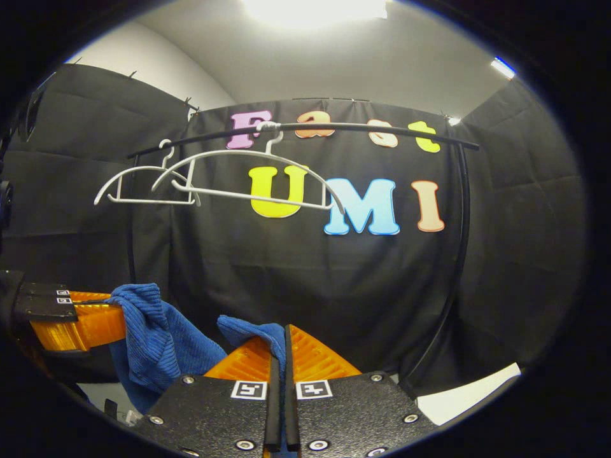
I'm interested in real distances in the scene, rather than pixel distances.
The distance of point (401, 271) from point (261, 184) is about 0.849 m.
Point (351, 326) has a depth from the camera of 0.872 m.
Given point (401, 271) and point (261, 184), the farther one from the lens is point (261, 184).
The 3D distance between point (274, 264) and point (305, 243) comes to 0.180 m.
